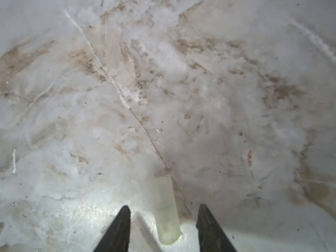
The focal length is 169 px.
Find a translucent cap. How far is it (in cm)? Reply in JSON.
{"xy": [166, 211], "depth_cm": 11.4}
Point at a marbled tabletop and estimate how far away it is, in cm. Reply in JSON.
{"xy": [240, 73], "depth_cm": 11.0}
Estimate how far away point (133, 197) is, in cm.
12.0
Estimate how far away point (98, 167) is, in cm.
12.4
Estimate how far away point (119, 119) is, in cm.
12.2
